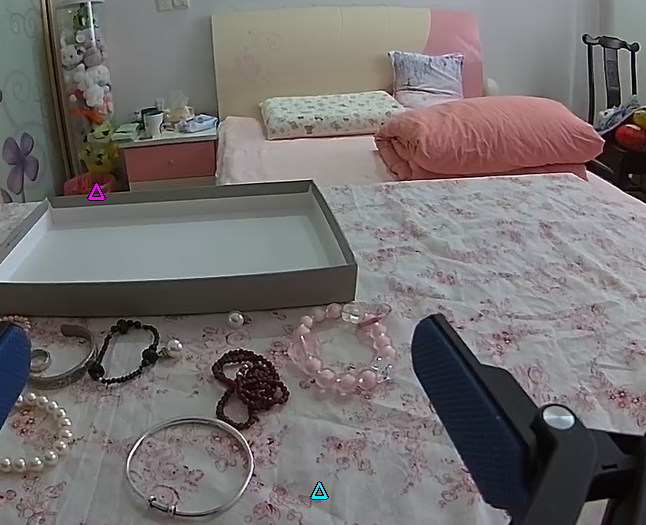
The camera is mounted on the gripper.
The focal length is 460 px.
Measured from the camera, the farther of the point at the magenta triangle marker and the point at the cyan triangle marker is the point at the magenta triangle marker.
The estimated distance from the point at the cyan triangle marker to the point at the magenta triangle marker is 205 cm.
